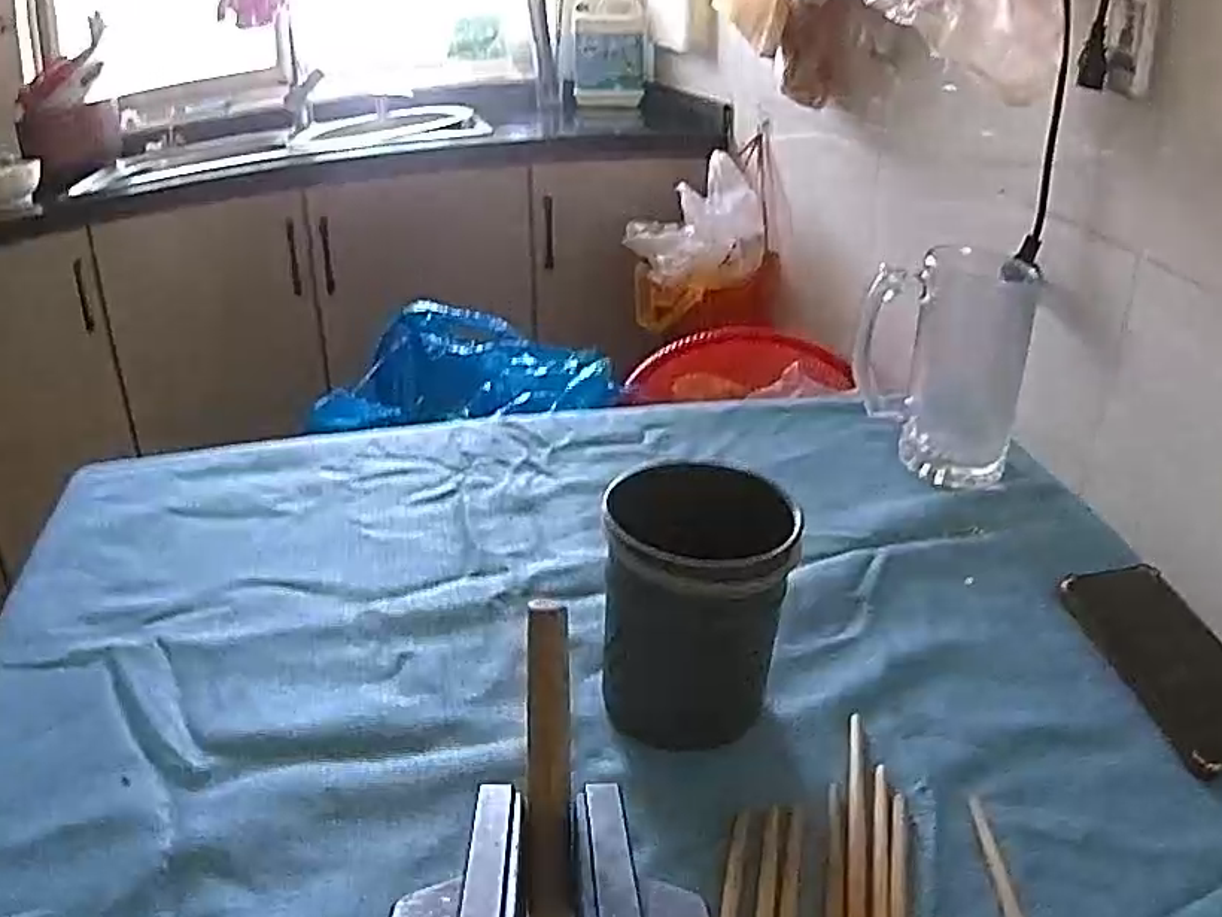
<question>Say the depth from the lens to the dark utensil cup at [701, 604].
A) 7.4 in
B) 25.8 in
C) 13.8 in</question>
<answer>C</answer>
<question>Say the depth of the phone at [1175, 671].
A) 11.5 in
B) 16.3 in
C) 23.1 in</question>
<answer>B</answer>
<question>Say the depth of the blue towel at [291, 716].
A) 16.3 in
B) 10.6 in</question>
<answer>A</answer>
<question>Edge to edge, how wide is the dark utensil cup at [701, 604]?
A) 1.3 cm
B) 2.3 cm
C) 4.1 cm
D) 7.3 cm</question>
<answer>D</answer>
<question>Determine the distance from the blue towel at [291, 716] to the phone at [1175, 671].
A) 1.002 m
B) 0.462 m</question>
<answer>B</answer>
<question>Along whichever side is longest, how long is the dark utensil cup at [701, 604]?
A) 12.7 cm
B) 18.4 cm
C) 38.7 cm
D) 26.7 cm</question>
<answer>A</answer>
